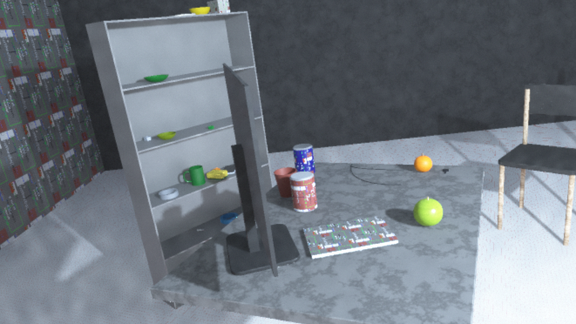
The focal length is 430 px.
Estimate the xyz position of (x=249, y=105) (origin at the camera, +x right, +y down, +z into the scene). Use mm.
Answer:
(-63, -93, 737)

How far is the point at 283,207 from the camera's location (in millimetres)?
1378

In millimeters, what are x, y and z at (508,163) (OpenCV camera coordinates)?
(1298, 9, 2461)

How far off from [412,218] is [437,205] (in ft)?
0.34

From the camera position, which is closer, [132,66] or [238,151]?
[238,151]

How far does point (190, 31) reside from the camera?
7.848 ft

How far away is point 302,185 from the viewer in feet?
4.23

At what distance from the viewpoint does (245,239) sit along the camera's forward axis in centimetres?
118.0

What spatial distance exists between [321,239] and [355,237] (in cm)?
8.9

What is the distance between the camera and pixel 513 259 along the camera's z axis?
7.577ft

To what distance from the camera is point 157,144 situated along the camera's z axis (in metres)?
2.17

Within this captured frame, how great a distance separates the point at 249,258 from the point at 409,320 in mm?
437

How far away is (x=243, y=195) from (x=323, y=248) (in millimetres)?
238

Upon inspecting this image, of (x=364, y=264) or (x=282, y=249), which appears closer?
(x=364, y=264)

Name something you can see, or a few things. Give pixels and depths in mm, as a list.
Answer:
- cup [284,180]: 1428 mm
- can [304,158]: 1605 mm
- book [348,237]: 1114 mm

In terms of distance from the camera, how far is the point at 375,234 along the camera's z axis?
110.7 centimetres

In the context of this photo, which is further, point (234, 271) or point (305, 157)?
point (305, 157)

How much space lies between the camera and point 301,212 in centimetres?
131.9
